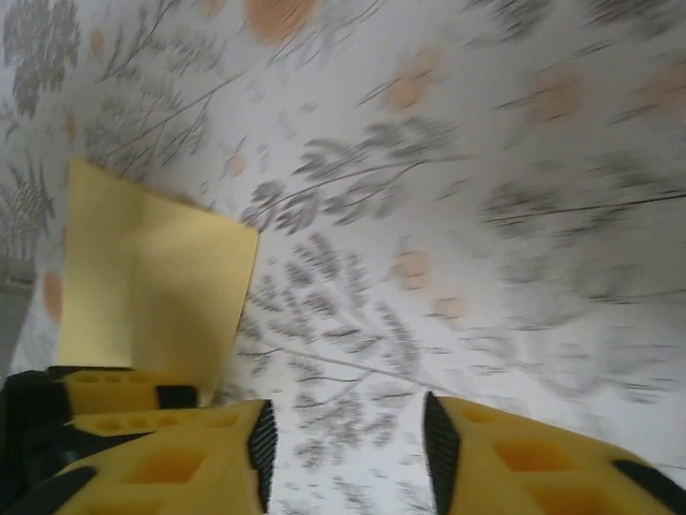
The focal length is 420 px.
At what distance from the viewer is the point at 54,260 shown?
31.9cm

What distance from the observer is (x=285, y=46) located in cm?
17.3

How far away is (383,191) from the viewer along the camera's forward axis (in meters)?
0.15

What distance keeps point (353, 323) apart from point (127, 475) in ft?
0.37

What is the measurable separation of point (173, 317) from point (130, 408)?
5.2 centimetres

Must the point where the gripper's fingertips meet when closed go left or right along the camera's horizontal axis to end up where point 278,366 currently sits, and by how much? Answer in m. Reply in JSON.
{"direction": "left", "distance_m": 0.032}

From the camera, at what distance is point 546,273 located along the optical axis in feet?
0.41

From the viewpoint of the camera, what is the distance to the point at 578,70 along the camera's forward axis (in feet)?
0.38

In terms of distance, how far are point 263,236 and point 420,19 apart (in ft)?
0.35

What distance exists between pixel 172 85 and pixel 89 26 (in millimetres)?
97

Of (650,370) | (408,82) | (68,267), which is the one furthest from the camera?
(68,267)

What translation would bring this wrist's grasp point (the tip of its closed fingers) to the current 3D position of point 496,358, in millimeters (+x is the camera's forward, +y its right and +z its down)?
(42, 48, -3)

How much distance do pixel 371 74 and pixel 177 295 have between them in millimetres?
157

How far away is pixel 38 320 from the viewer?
1.139 feet

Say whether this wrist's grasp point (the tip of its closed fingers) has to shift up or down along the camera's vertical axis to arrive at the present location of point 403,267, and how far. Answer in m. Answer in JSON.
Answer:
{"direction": "up", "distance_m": 0.032}

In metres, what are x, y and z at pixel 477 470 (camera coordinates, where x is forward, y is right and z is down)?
(0.062, 0.019, 0.032)

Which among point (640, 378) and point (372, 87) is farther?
point (372, 87)

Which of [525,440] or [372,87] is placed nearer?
[525,440]

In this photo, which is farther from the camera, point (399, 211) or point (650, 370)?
point (399, 211)

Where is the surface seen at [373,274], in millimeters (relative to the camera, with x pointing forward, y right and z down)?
(159, 10, 6)

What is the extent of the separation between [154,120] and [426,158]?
0.538ft

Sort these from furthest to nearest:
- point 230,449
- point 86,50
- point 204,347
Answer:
point 86,50, point 204,347, point 230,449

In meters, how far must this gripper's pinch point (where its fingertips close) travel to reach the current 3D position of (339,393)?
0.08

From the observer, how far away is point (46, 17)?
29.1cm

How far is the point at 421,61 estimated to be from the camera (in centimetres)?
14.1

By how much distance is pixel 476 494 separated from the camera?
62 millimetres

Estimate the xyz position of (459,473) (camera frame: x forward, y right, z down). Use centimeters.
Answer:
(7.0, 1.9, 3.6)
